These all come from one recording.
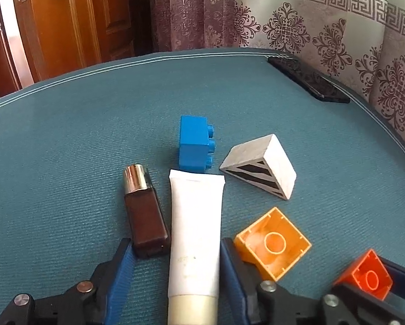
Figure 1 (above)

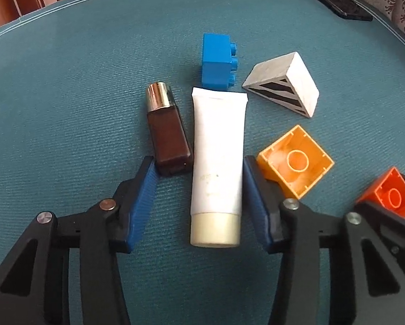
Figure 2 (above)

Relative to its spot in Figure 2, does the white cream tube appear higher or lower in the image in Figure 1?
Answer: lower
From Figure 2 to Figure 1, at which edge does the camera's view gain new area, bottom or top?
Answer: top
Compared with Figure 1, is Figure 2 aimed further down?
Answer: yes
